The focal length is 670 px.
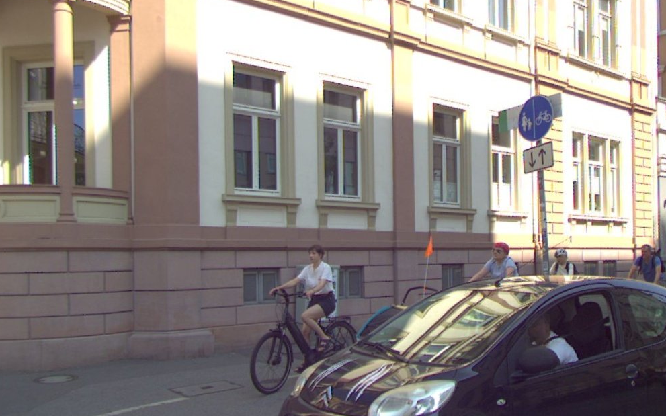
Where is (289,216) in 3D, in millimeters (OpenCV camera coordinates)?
(-759, 144, 11869)

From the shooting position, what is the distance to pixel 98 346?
31.9 feet

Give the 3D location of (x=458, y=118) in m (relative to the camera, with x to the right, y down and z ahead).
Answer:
(2.85, -1.93, 15.22)

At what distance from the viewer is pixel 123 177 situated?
10.6m

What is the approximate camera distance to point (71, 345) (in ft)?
31.1

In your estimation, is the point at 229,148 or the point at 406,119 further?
the point at 406,119

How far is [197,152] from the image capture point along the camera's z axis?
10749 millimetres

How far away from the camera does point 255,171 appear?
11.7 m

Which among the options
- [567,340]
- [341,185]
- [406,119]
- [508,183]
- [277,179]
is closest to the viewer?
[567,340]

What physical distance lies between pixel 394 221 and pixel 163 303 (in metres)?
5.19

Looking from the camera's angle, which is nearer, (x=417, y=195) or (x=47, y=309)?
(x=47, y=309)

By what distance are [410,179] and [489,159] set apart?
9.08 feet

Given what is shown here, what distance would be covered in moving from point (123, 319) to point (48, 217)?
5.97ft

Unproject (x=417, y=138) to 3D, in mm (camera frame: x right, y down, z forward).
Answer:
(1782, -1391, 14092)

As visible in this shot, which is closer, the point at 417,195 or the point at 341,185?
the point at 341,185

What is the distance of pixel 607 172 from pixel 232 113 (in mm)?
12217

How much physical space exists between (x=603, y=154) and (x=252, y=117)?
11.8 m

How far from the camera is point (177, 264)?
10365mm

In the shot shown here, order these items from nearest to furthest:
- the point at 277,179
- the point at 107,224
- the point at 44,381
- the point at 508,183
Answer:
the point at 44,381 → the point at 107,224 → the point at 277,179 → the point at 508,183

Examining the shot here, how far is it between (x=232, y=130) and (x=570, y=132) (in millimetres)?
10247

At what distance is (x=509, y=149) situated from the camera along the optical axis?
53.5 ft

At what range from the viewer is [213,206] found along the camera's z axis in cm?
1097

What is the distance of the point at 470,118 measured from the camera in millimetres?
15191
